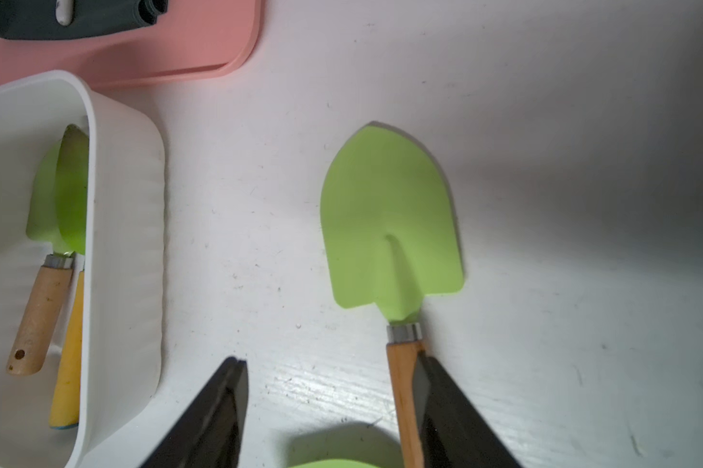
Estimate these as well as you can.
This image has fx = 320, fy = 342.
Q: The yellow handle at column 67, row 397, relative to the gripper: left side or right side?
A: left
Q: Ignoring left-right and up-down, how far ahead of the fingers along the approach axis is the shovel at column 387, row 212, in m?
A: 0.103 meters
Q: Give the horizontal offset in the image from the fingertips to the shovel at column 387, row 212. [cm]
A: right: 3.6 centimeters
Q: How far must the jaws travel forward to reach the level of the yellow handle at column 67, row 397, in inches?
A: 3.1 inches
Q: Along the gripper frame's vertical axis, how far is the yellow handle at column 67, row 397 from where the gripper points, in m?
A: down: 0.136 meters
